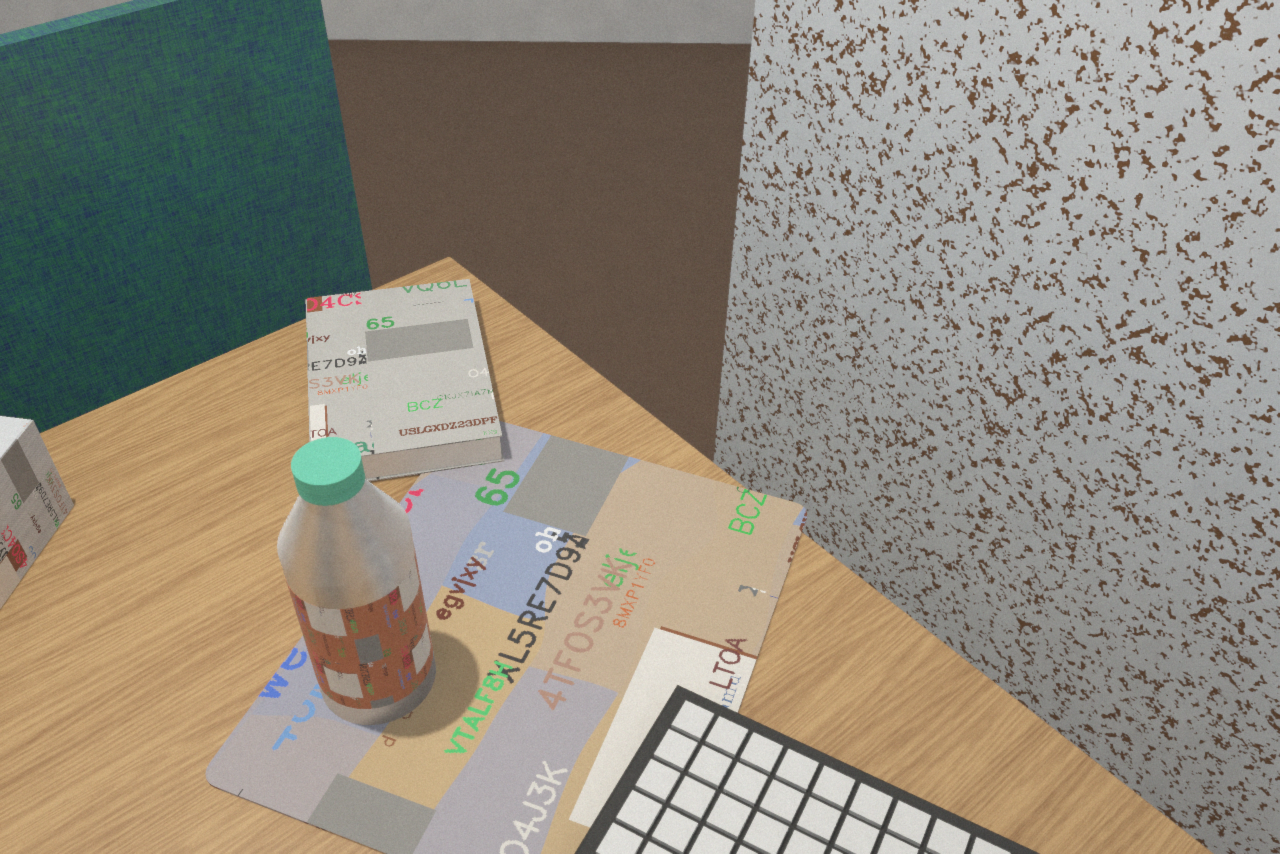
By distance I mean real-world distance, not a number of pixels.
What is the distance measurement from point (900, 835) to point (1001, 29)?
58.3cm

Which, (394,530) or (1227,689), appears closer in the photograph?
(394,530)

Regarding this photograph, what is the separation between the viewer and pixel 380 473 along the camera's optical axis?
703 mm

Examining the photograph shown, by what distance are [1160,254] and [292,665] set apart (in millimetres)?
646

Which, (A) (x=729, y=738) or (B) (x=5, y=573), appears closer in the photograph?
(A) (x=729, y=738)

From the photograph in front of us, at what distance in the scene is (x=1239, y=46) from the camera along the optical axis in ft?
2.276

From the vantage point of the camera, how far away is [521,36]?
2889 mm

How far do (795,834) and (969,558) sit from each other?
63.4 centimetres

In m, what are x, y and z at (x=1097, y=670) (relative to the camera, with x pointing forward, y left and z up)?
(1.030, -0.424, -0.226)

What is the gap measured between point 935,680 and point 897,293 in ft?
1.605

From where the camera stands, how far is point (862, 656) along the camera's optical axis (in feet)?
2.016

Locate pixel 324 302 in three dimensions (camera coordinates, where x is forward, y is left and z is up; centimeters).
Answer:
(80.0, 22.7, 9.0)

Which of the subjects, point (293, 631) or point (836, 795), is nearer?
point (836, 795)

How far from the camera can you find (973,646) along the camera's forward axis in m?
1.153

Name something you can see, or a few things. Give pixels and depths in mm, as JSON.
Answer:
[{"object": "bottle", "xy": [356, 587], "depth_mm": 501}]

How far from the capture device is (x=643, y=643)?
616mm

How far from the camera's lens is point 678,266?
7.105 feet

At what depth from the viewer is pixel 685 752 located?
54.8cm
